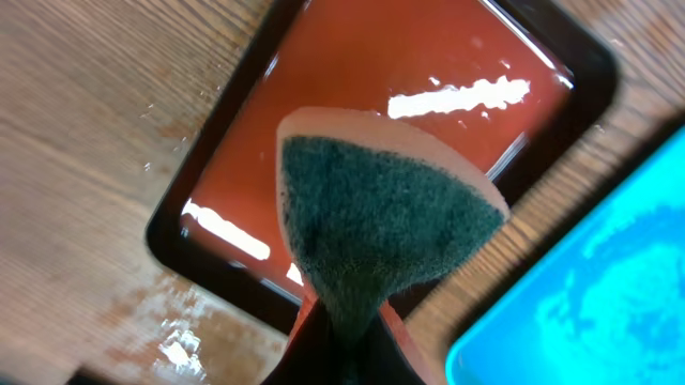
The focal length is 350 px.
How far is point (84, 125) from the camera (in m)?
0.252
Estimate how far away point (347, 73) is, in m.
0.229
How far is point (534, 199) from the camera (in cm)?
25.8
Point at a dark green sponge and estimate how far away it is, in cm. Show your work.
Location: (389, 220)
Edges: (317, 136), (424, 281)
Size in the image = √((424 − 317)² + (281 − 136)²) = 180 px
Real size ≈ 4.0 cm
Distance from the camera = focal length × real size ÷ size in the image = 350 × 4.0 ÷ 180 = 7.8 cm
